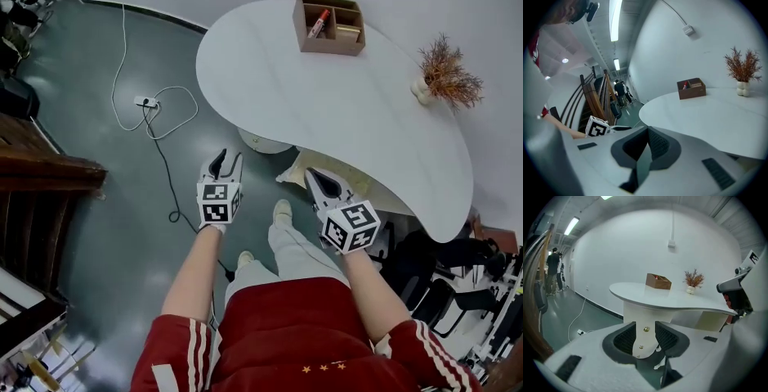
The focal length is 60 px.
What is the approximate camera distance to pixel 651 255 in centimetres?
69.4

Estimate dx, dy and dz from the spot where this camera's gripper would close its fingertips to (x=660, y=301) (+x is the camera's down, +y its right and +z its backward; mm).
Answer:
(-25, 46, -94)

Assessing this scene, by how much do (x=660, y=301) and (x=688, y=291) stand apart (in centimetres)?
55.4

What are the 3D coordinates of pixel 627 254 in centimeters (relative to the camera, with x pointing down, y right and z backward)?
(-59.1, -26.7, -75.6)

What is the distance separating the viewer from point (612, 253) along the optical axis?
0.800m

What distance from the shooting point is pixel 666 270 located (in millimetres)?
700

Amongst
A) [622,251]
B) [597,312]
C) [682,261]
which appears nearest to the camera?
[682,261]

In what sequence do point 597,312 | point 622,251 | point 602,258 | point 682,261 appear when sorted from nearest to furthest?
point 682,261
point 622,251
point 602,258
point 597,312

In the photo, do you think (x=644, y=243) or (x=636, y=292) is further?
(x=644, y=243)

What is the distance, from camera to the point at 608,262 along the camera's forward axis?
0.853 meters

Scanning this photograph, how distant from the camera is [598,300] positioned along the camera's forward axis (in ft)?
3.664

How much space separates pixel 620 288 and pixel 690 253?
0.943 meters

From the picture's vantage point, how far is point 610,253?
80.8cm

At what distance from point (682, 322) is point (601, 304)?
1650 mm

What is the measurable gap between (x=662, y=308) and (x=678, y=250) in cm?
85.0

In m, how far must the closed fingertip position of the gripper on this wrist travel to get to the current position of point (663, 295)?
0.198

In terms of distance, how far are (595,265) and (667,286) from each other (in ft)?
4.815

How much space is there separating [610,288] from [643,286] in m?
0.246

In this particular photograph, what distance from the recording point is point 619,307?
3.278 feet

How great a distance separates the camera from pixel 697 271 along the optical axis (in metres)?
0.608

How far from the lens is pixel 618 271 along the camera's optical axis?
0.849m

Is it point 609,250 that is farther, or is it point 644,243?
point 609,250

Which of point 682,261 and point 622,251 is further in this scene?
point 622,251

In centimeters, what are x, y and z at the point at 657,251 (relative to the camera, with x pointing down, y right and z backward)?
(-56.5, 15.3, -66.6)

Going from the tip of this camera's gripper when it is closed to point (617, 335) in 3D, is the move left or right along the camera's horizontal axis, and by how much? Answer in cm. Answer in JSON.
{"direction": "left", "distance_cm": 4.5}

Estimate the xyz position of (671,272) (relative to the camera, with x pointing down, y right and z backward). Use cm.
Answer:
(-28.0, 33.8, -69.0)

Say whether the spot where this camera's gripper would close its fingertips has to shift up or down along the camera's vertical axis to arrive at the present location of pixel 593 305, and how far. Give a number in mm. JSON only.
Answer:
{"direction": "down", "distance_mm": 249}
